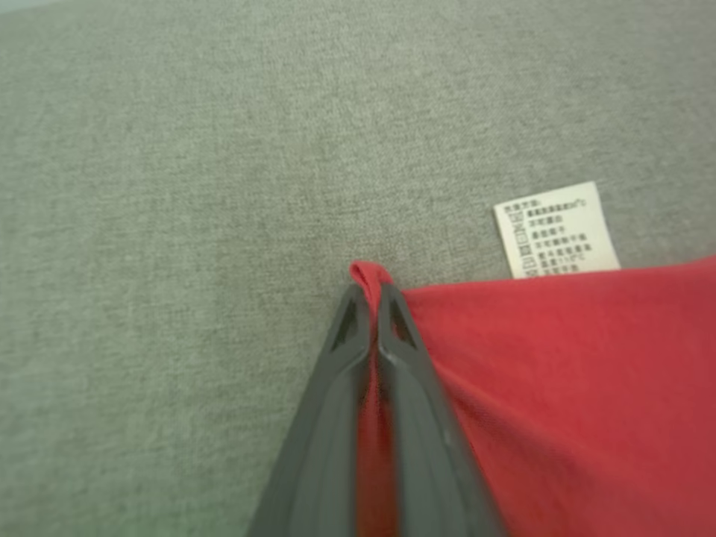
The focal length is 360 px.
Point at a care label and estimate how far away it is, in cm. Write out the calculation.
Position in the image: (556, 230)
Opposite edges: (503, 248), (606, 224)
Span in the image = √((606 − 503)² + (248 − 224)²) = 106 px
True span ≈ 3.0 cm
Depth = focal length × true span ÷ span in the image = 360 × 3.0 ÷ 106 = 10.2 cm
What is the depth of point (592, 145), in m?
0.107
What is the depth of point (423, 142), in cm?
10.6
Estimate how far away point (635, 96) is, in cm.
11.6
